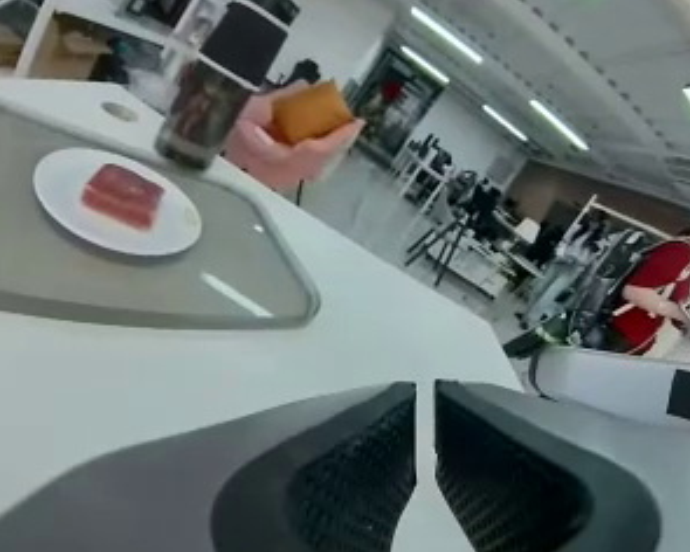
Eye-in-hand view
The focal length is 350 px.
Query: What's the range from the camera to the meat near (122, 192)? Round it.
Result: about 11 in
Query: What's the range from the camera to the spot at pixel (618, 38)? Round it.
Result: about 80 in
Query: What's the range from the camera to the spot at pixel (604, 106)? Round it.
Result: about 124 in
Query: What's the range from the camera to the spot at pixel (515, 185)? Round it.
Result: about 177 in
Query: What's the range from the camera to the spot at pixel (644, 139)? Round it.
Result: about 116 in
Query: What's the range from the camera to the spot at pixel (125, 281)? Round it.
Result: about 10 in
